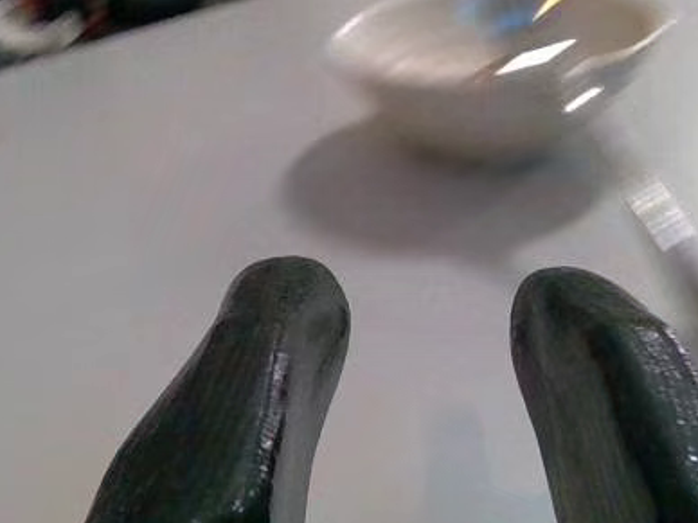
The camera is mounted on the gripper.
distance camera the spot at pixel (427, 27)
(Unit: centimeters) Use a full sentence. The spot at pixel (427, 27) sits 40.1 cm from the camera.
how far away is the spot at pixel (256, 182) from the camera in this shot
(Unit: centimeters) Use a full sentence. The spot at pixel (256, 182) is at a depth of 37.7 cm.
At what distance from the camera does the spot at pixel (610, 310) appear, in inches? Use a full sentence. The spot at pixel (610, 310) has a depth from the camera of 3.2 in.
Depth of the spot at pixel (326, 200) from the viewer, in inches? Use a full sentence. The spot at pixel (326, 200) appears at a camera distance of 13.9 in.
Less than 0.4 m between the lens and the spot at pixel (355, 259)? Yes
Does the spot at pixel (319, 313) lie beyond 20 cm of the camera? No
